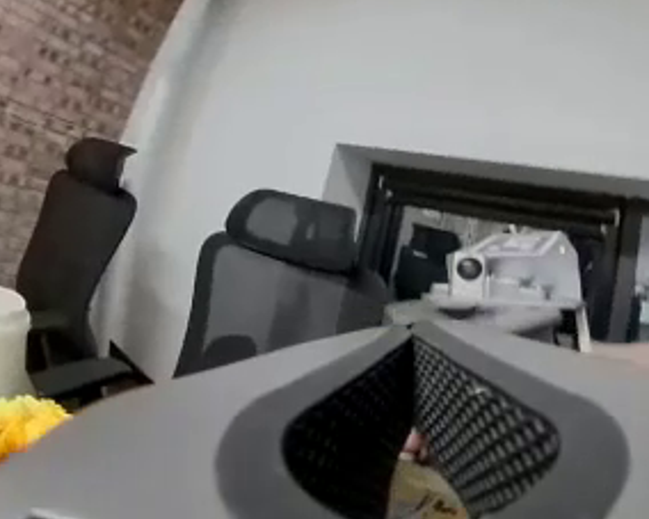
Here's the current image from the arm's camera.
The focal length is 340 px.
What's nearer the camera in this picture, the spot at pixel (378, 300) or the spot at pixel (209, 277)?

spot at pixel (378, 300)

Estimate how far from the lens the spot at pixel (172, 344) is. Answer in centimetres. Roughly is fine. Leave out the unit.

159

If you stretched a string from the spot at pixel (215, 170) straight to the spot at pixel (209, 277), how long would it be? Answer in centimetres. Roughly is fine. Leave out the unit.

66

I'd like to know which is nearer the camera: the spot at pixel (494, 46) or the spot at pixel (215, 170).

spot at pixel (494, 46)

Give the depth of the spot at pixel (620, 376) relative to the camera. Answer in centimetres. Roughly is fine. Leave out the unit.

7

Depth reading at the spot at pixel (561, 206)? Answer in centimetres. Roughly is fine. Leave out the unit.

91

How distant is the spot at pixel (378, 300) from the spot at pixel (494, 46)? Answer in centimetres. Roughly is fine. Leave out the unit.

81

